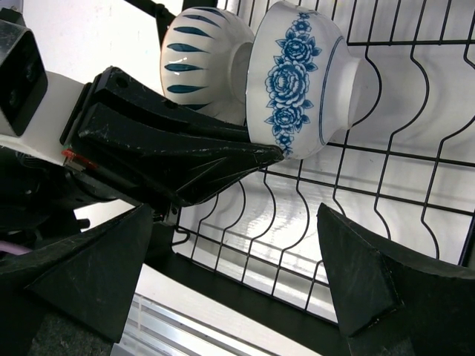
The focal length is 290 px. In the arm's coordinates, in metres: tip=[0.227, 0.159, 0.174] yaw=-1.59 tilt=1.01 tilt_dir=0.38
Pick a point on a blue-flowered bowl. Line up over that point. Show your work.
Blue-flowered bowl: pixel (297, 74)
Going straight down, the gripper lands at: (323, 198)
Error right in the image ~ 0.017 m (measured in the arm's xy plane; from this camera angle, the point appears left of the landing spot)
Error up in the image ~ 0.081 m
Image right, in the arm's axes = (cos(yaw), sin(yaw)) = (cos(-1.59), sin(-1.59)) = (-0.019, -1.000)
Image up, in the arm's axes = (-sin(yaw), cos(yaw)) = (1.000, -0.019)
Move = error right * image right + error up * image up = 0.017 * (-0.019, -1.000) + 0.081 * (1.000, -0.019) = (0.081, -0.019) m
Target = tip + move = (0.227, 0.159) + (0.081, -0.019) = (0.308, 0.140) m
Length of the move = sqrt(0.081**2 + (-0.019)**2) = 0.083 m
Already lined up (within 0.02 m)? 0.083 >= 0.02, so no
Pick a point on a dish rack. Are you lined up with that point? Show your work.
Dish rack: pixel (404, 159)
Going straight down, the gripper lands at: (323, 198)
Error right in the image ~ 0.069 m
Error up in the image ~ 0.034 m
Image right, in the arm's axes = (cos(yaw), sin(yaw)) = (cos(-1.59), sin(-1.59)) = (-0.019, -1.000)
Image up, in the arm's axes = (-sin(yaw), cos(yaw)) = (1.000, -0.019)
Move = error right * image right + error up * image up = 0.069 * (-0.019, -1.000) + 0.034 * (1.000, -0.019) = (0.033, -0.070) m
Target = tip + move = (0.227, 0.159) + (0.033, -0.070) = (0.260, 0.089) m
Length of the move = sqrt(0.033**2 + (-0.070)**2) = 0.077 m
Lined up (within 0.02 m)? 0.077 >= 0.02, so no
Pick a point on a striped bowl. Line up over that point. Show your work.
Striped bowl: pixel (202, 60)
Going straight down, the gripper lands at: (323, 198)
Error right in the image ~ -0.066 m
Error up in the image ~ 0.113 m
Image right, in the arm's axes = (cos(yaw), sin(yaw)) = (cos(-1.59), sin(-1.59)) = (-0.019, -1.000)
Image up, in the arm's axes = (-sin(yaw), cos(yaw)) = (1.000, -0.019)
Move = error right * image right + error up * image up = -0.066 * (-0.019, -1.000) + 0.113 * (1.000, -0.019) = (0.114, 0.064) m
Target = tip + move = (0.227, 0.159) + (0.114, 0.064) = (0.341, 0.223) m
Length of the move = sqrt(0.114**2 + 0.064**2) = 0.131 m
Already lined up (within 0.02 m)? 0.131 >= 0.02, so no
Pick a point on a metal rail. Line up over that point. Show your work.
Metal rail: pixel (171, 326)
Going straight down, the gripper lands at: (323, 198)
Error right in the image ~ -0.211 m
Error up in the image ~ -0.180 m
Image right, in the arm's axes = (cos(yaw), sin(yaw)) = (cos(-1.59), sin(-1.59)) = (-0.019, -1.000)
Image up, in the arm's axes = (-sin(yaw), cos(yaw)) = (1.000, -0.019)
Move = error right * image right + error up * image up = -0.211 * (-0.019, -1.000) + (-0.180) * (1.000, -0.019) = (-0.176, 0.214) m
Target = tip + move = (0.227, 0.159) + (-0.176, 0.214) = (0.051, 0.373) m
Length of the move = sqrt((-0.176)**2 + 0.214**2) = 0.277 m
Already lined up (within 0.02 m)? 0.277 >= 0.02, so no
